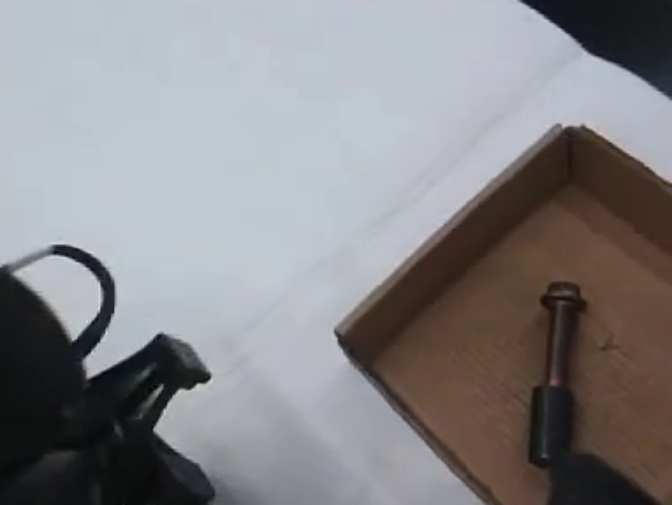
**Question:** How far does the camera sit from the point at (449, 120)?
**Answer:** 18.9 inches.

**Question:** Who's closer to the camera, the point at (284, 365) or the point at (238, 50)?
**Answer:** The point at (284, 365).

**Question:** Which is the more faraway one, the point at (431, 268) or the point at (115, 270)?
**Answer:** The point at (115, 270).

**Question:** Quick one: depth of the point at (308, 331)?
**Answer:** 17.4 inches.

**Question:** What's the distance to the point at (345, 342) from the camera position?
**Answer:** 15.5 inches.

